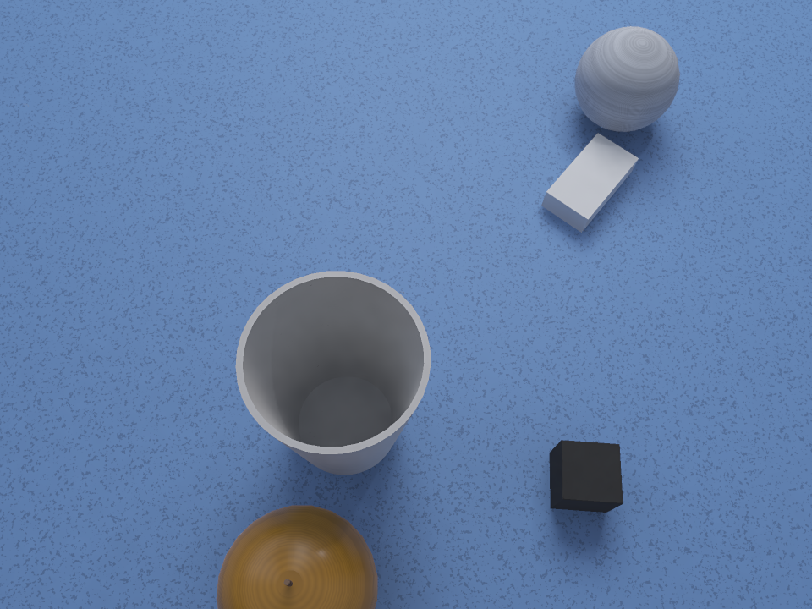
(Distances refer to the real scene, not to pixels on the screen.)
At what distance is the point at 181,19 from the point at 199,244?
194 millimetres

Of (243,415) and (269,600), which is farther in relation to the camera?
(243,415)

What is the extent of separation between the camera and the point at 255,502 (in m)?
0.391

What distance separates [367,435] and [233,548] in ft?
0.330

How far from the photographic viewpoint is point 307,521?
1.083ft

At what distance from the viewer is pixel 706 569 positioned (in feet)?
1.257

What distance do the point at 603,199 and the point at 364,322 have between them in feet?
0.632

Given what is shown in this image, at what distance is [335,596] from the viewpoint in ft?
1.024

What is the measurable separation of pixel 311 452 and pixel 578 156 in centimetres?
28.1

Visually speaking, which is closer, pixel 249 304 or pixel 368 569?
pixel 368 569

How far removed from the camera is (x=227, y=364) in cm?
42.3

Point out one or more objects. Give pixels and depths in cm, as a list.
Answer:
- block [589, 182]: 46.3 cm
- cup [334, 368]: 40.7 cm

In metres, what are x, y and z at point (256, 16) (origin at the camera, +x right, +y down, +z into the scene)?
(-0.112, -0.215, 0.536)

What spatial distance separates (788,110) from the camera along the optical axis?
513mm

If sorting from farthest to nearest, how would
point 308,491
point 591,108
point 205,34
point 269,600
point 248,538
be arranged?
point 205,34 > point 591,108 > point 308,491 > point 248,538 > point 269,600

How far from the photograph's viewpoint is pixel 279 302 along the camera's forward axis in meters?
0.327

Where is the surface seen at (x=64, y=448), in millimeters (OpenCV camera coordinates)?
(-190, 80, 400)

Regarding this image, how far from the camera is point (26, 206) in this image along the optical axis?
0.463 metres
